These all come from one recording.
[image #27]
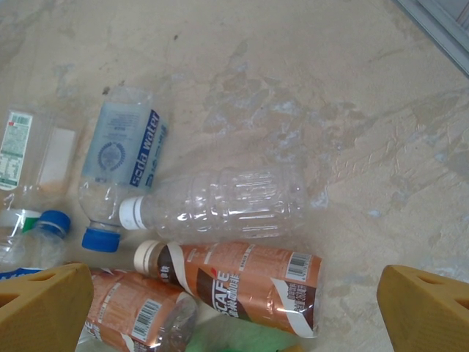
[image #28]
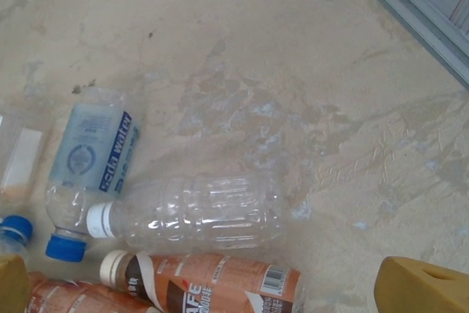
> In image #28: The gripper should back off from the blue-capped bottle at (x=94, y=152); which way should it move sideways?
right
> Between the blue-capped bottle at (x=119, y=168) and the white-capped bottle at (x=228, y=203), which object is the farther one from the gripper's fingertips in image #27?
blue-capped bottle
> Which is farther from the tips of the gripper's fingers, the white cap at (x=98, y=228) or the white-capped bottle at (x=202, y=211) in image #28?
white cap
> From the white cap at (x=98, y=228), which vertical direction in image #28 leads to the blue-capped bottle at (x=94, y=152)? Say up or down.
up
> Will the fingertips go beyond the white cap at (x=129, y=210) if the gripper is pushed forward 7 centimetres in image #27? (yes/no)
no
